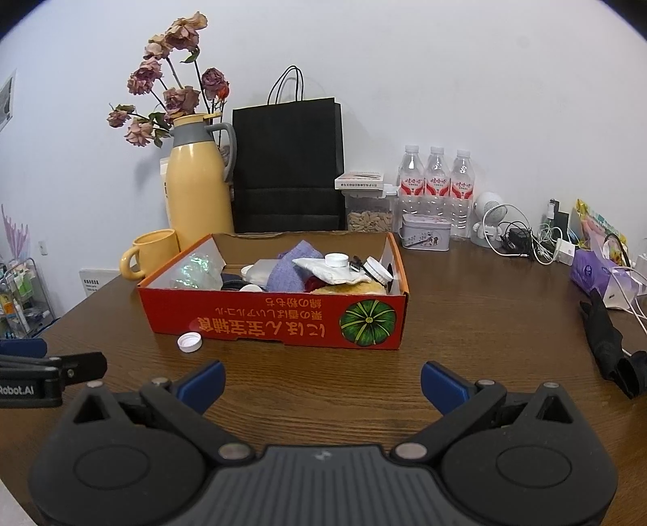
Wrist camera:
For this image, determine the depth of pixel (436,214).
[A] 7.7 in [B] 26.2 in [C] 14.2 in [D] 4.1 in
B

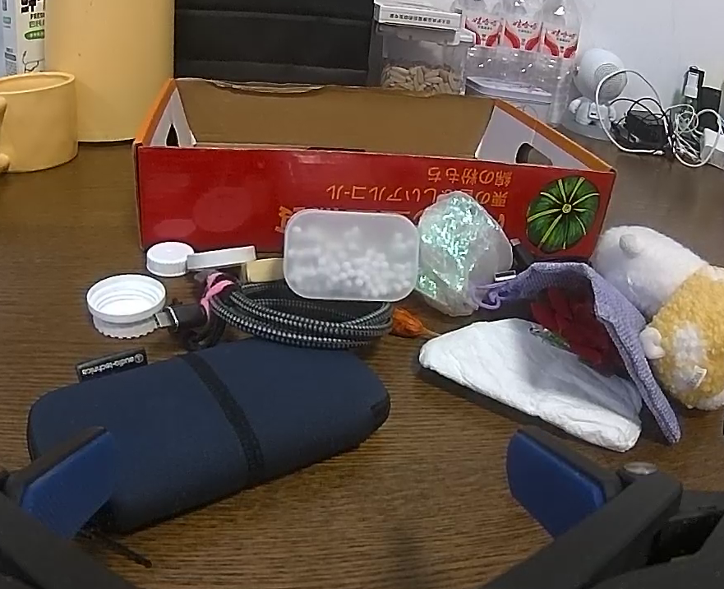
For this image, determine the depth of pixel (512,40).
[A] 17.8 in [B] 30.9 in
B

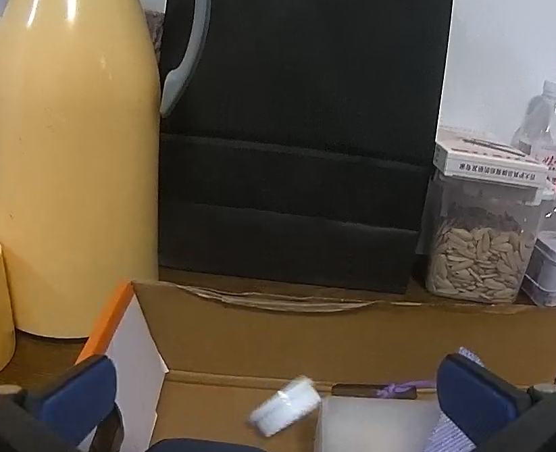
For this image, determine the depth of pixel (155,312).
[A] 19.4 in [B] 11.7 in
B

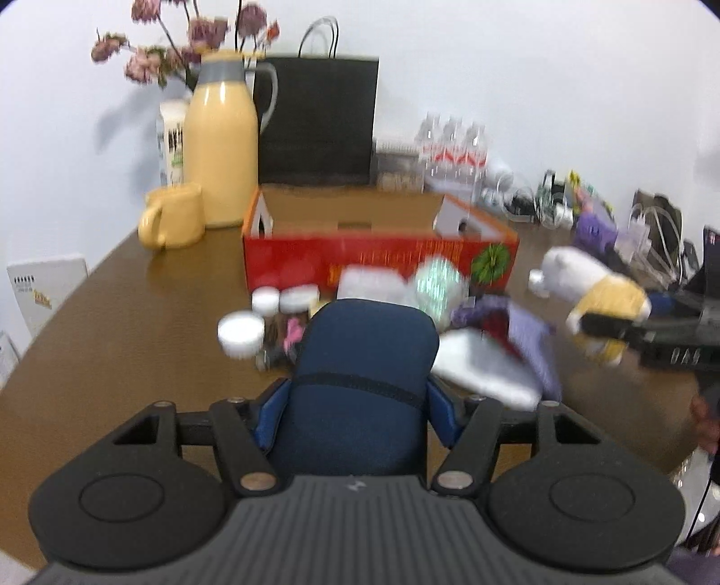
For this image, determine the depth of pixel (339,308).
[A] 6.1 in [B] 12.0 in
A

